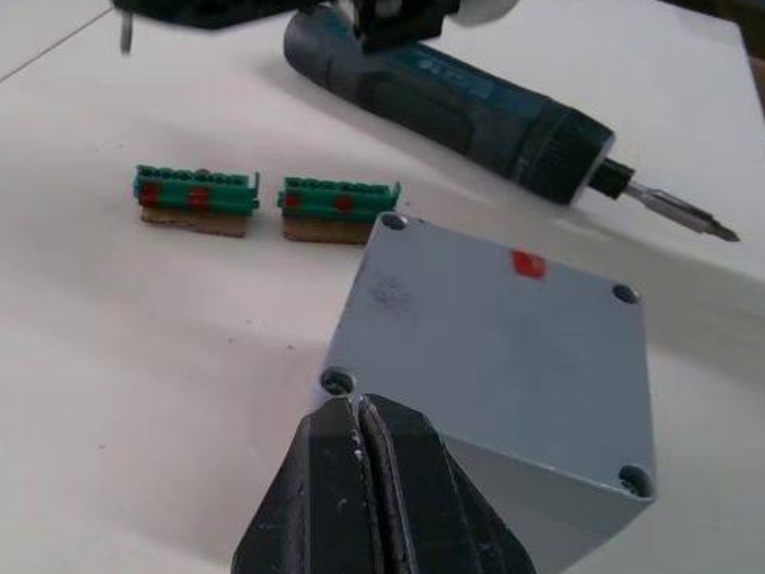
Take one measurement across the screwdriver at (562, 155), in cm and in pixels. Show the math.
Actual size ≈ 24.4 cm
Edge pixels: (292, 21), (734, 240)
Apparent size = sqrt((734 - 292)^2 + (240 - 21)^2) = 493 px
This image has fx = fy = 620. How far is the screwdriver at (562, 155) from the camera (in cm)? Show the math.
Distance = focal length * actual size / apparent size = 620 * 24.4 / 493 = 30.7 cm
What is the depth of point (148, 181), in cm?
24.3
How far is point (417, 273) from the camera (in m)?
0.159
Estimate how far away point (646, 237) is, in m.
0.290
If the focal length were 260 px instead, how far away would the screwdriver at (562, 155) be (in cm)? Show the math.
Distance = focal length * actual size / apparent size = 260 * 24.4 / 493 = 12.9 cm
